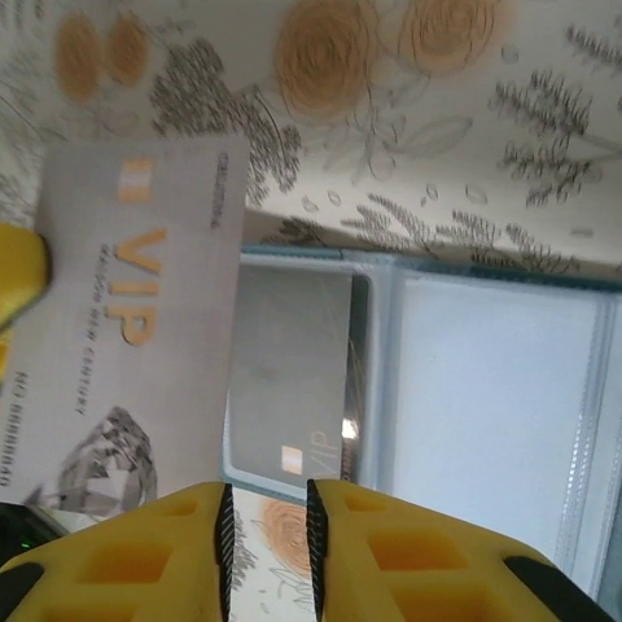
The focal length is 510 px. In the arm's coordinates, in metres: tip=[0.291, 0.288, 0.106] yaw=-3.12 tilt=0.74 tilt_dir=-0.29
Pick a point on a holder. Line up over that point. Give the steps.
Holder: pixel (494, 389)
Where the gripper would land: (442, 380)
Error right in the image ~ 0.014 m
Error up in the image ~ 0.000 m
Image right, in the arm's axes = (cos(yaw), sin(yaw)) = (cos(-3.12), sin(-3.12)) = (-1.000, -0.022)
Image up, in the arm's axes = (-sin(yaw), cos(yaw)) = (0.022, -1.000)
Move = error right * image right + error up * image up = 0.014 * (-1.000, -0.022) + 0.000 * (0.022, -1.000) = (-0.014, 0.000) m
Goal = tip + move = (0.291, 0.288) + (-0.014, 0.000) = (0.277, 0.288) m
Distance to move = sqrt((-0.014)**2 + 0.000**2) = 0.014 m
Lined up to begin with (within 0.02 m)? 0.014 < 0.02, so yes
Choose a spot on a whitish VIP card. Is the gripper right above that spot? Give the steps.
Whitish VIP card: pixel (125, 350)
Where the gripper would land: (442, 380)
Error right in the image ~ -0.041 m
Error up in the image ~ 0.022 m
Image right, in the arm's axes = (cos(yaw), sin(yaw)) = (cos(-3.12), sin(-3.12)) = (-1.000, -0.022)
Image up, in the arm's axes = (-sin(yaw), cos(yaw)) = (0.022, -1.000)
Move = error right * image right + error up * image up = -0.041 * (-1.000, -0.022) + 0.022 * (0.022, -1.000) = (0.041, -0.021) m
Goal = tip + move = (0.291, 0.288) + (0.041, -0.021) = (0.332, 0.267) m
Distance to move = sqrt(0.041**2 + (-0.021)**2) = 0.046 m
Lined up (within 0.02 m)? 0.046 >= 0.02, so no
